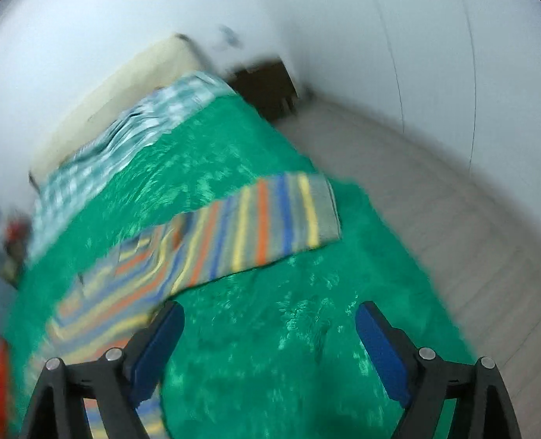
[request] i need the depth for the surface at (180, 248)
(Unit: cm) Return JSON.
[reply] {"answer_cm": 32.1}
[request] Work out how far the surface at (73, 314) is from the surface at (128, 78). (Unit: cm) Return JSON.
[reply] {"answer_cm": 151.7}
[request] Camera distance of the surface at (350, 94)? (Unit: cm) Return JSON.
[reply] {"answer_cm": 123.3}
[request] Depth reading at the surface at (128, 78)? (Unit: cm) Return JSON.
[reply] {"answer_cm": 119.5}
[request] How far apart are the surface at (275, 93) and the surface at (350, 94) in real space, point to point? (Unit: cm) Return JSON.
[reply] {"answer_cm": 49.7}
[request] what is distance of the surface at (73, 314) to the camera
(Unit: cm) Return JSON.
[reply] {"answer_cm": 35.9}
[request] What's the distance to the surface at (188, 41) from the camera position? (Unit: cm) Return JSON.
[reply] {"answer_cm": 129.4}
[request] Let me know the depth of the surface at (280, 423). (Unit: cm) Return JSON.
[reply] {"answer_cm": 13.7}
